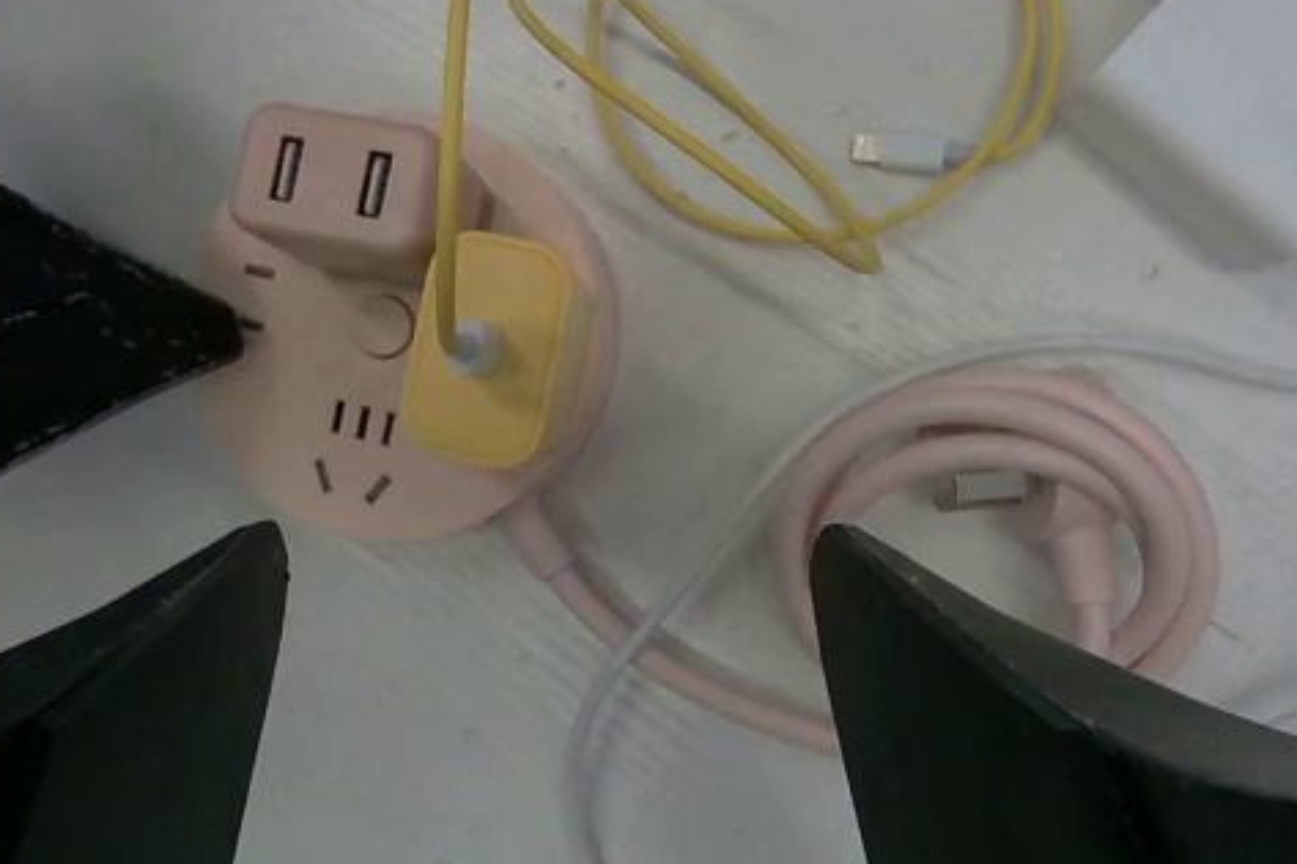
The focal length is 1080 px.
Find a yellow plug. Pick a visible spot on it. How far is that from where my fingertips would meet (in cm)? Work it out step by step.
Where the fingertips would meet: pixel (546, 553), depth ≈ 14.9 cm
Yellow plug: pixel (500, 418), depth ≈ 19.9 cm
Ahead = object depth - fingertip depth = 19.9 - 14.9 = 5.0 cm
Right of the fingertips ≈ -0.9 cm
Down from the fingertips ≈ -1.9 cm
Distance = √(ahead² + right² + down²) = √(5.0² + (-0.9)² + (-1.9)²) = 5.4 cm
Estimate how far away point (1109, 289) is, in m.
0.246
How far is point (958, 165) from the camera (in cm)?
25.0
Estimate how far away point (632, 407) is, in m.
0.265
